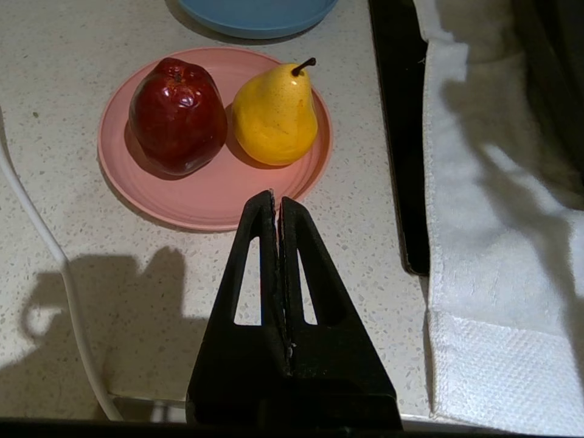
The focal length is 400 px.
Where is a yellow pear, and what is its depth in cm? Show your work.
Position in the image: (274, 116)
Endpoints: (273, 68), (276, 165)
Span in pixels = √((276 − 273)² + (165 − 68)²) = 97 px
Actual span ≈ 7.5 cm
Depth = focal length × actual span ÷ span in pixels = 400 × 7.5 ÷ 97 = 30.9 cm
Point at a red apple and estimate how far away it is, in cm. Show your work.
Position in the image: (176, 108)
Endpoints: (153, 70), (204, 164)
Span in pixels = √((204 − 153)² + (164 − 70)²) = 107 px
Actual span ≈ 7.7 cm
Depth = focal length × actual span ÷ span in pixels = 400 × 7.7 ÷ 107 = 28.8 cm
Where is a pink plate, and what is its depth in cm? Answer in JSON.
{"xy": [196, 201], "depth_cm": 32.3}
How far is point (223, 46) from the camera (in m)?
0.385
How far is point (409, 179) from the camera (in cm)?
34.6
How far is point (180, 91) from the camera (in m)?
0.269
